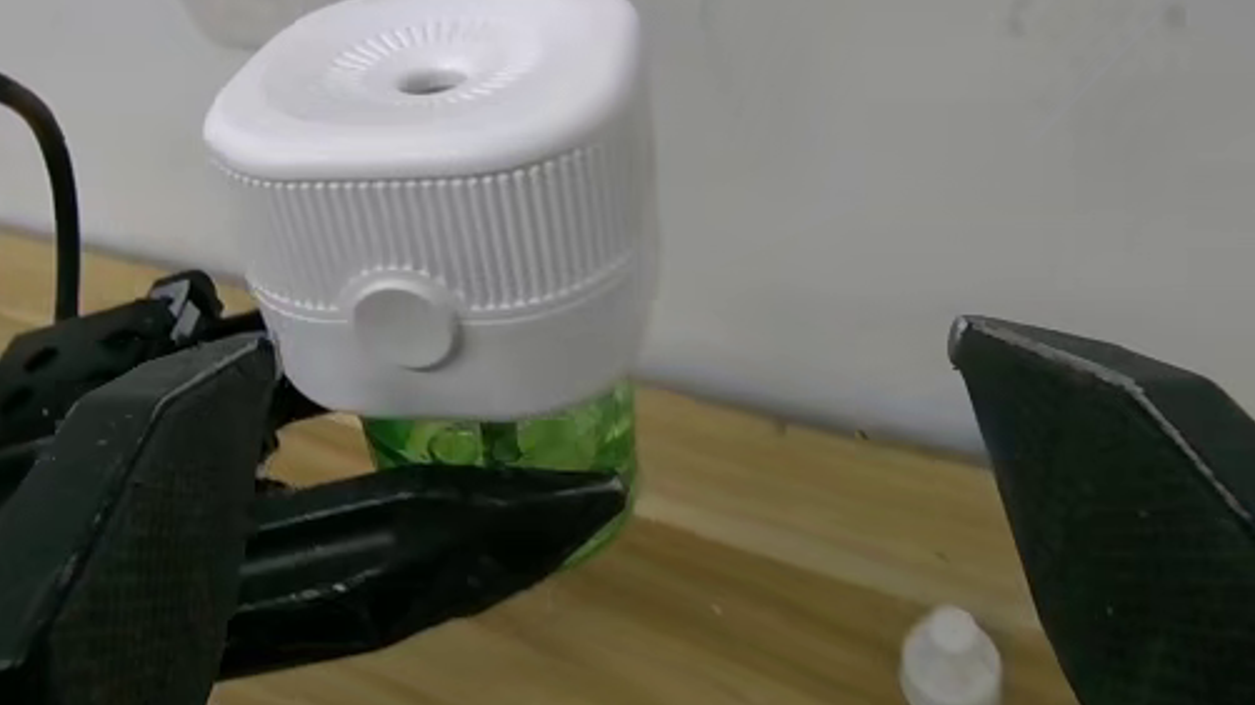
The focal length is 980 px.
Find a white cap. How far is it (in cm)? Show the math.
Position in the image: (951, 666)
Edges: (898, 668), (1001, 668)
Size in the image = 1001 - 898 = 103 px
Actual size ≈ 2.7 cm
Depth = focal length · actual size / size in the image = 980 · 2.7 / 103 = 25.7 cm
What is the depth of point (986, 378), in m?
0.10
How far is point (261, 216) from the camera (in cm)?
11.3
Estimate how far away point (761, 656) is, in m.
0.30
